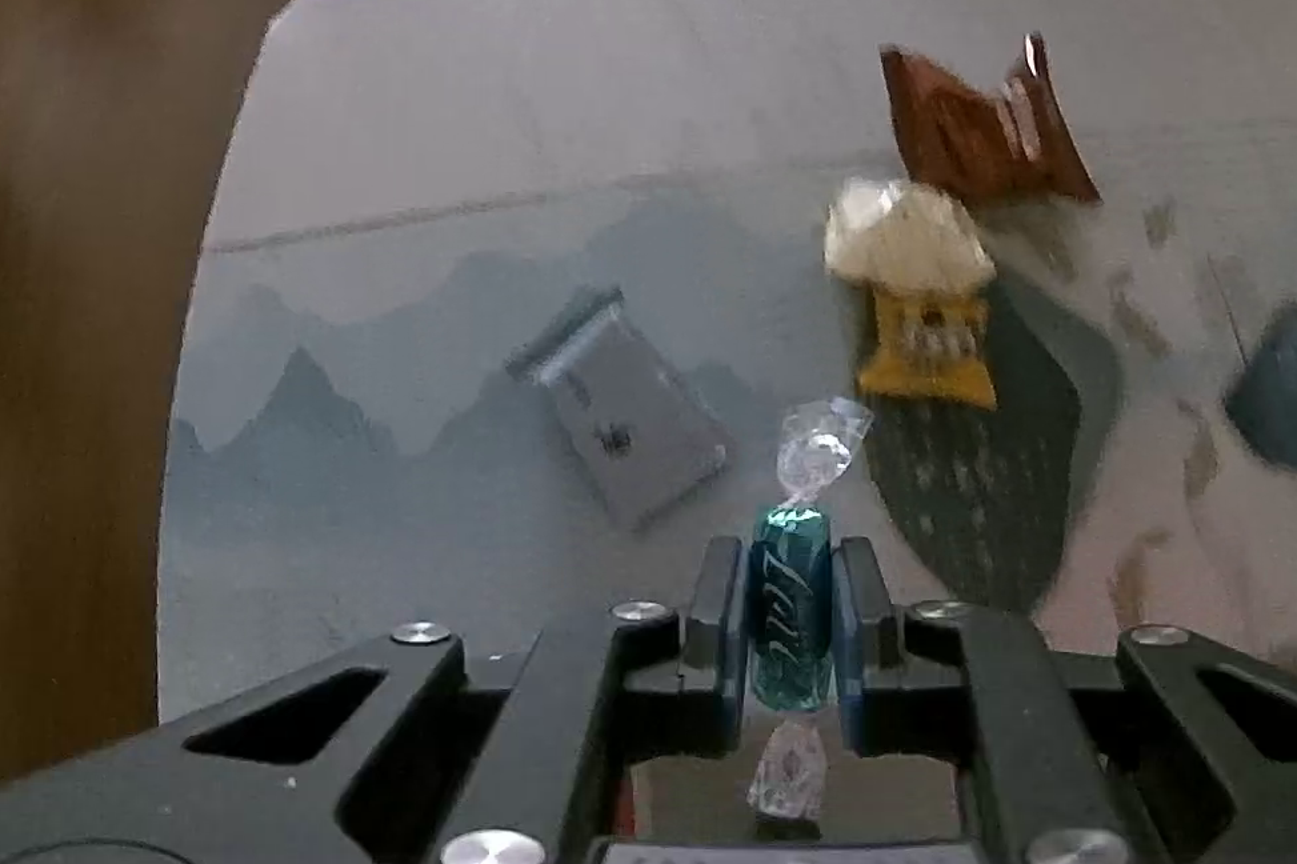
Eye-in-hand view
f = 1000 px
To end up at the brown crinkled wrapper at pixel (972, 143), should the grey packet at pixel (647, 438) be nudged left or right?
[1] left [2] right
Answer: 2
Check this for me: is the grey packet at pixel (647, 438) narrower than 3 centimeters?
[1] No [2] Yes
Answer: 1
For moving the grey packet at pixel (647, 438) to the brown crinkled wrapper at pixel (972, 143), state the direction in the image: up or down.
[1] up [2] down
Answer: 1
